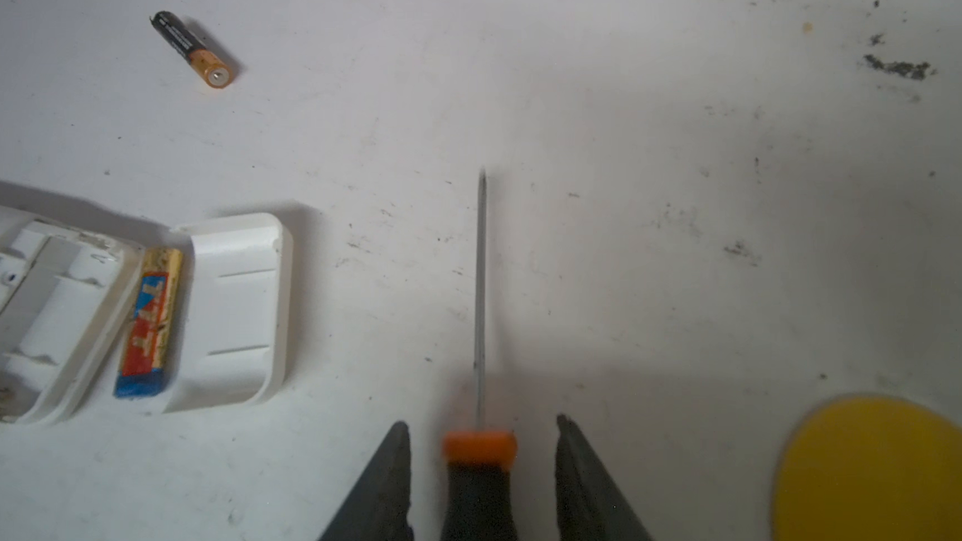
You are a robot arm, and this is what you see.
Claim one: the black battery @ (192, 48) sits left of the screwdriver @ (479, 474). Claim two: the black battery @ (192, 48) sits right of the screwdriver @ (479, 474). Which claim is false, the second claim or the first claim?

the second claim

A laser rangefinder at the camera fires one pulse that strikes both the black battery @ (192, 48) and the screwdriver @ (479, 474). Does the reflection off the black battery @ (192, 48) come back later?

yes

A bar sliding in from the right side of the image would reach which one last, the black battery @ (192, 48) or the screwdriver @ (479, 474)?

the black battery

